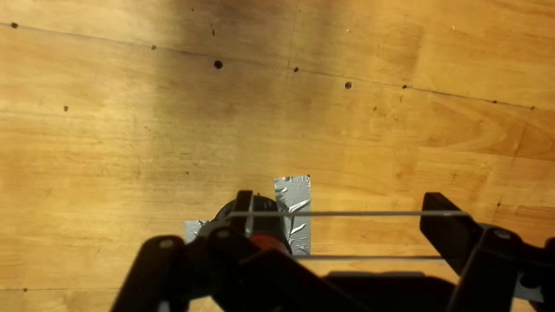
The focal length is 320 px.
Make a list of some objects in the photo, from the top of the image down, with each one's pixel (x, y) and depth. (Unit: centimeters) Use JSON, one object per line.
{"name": "silver duct tape", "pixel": [292, 194], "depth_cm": 42.3}
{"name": "black round object", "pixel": [274, 226], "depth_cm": 39.1}
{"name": "silver duct tape", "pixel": [192, 228], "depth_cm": 40.6}

